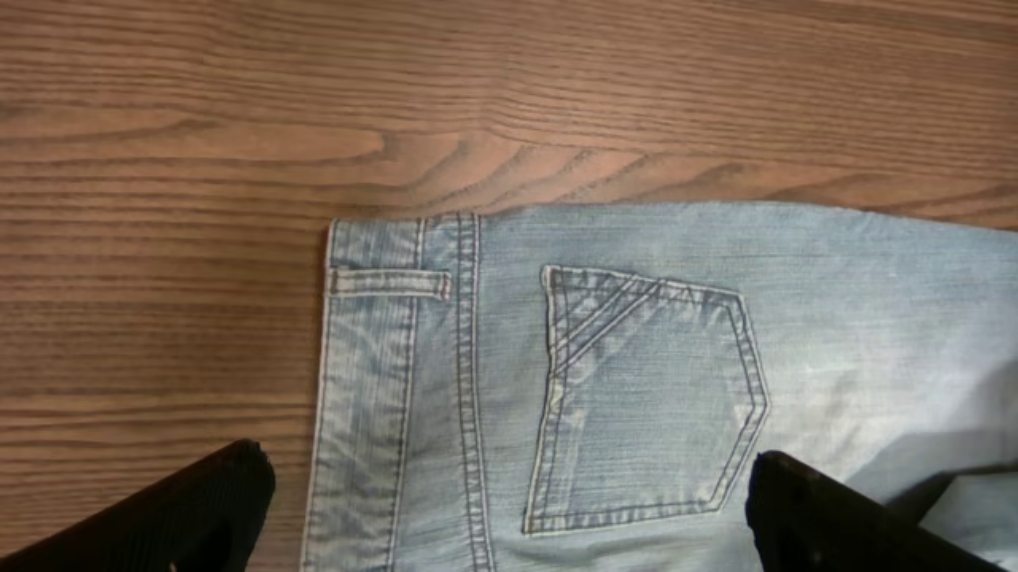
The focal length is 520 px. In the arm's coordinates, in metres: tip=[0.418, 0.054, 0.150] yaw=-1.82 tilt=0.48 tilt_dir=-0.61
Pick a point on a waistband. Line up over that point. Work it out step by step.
Waistband: pixel (390, 396)
Going straight down, the gripper lands at: (449, 353)
Error right in the picture ~ -0.028 m
Error up in the picture ~ -0.020 m
Picture right, in the arm's axes = (cos(yaw), sin(yaw)) = (cos(-1.82), sin(-1.82)) = (-0.247, -0.969)
Picture up, in the arm's axes = (-sin(yaw), cos(yaw)) = (0.969, -0.247)
Move = error right * picture right + error up * picture up = -0.028 * (-0.247, -0.969) + (-0.020) * (0.969, -0.247) = (-0.012, 0.032) m
Goal = tip + move = (0.418, 0.054) + (-0.012, 0.032) = (0.406, 0.086) m
Length of the move = sqrt((-0.012)**2 + 0.032**2) = 0.034 m
Lined up already (within 0.02 m)? 0.034 >= 0.02, so no
